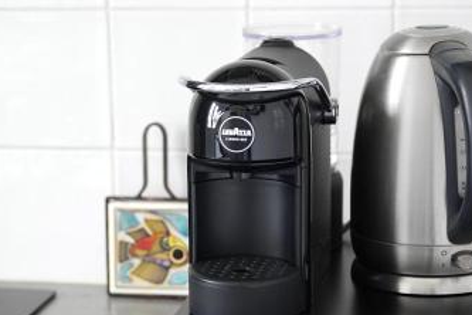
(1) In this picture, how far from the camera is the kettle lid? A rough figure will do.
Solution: 1.6 meters
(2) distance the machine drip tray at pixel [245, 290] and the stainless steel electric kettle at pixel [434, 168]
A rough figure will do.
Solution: 0.2 meters
